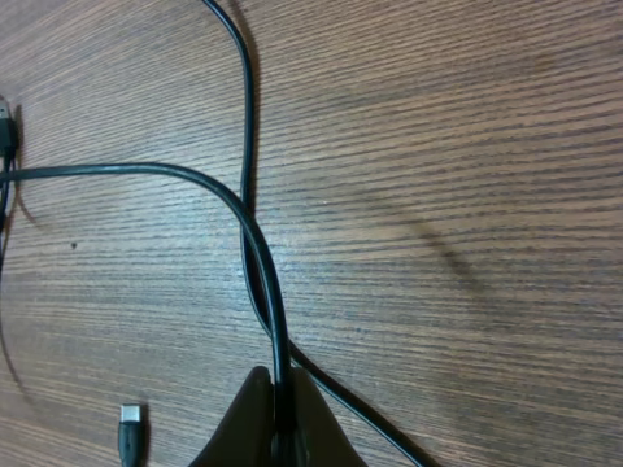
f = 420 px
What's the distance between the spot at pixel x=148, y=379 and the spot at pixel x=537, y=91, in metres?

0.175

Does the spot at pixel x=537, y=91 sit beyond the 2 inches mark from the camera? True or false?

True.

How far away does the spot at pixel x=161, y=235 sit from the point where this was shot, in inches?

7.0

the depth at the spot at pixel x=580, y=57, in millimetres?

117

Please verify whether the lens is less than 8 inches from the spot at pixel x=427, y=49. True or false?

True.

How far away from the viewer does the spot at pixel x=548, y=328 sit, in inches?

4.5

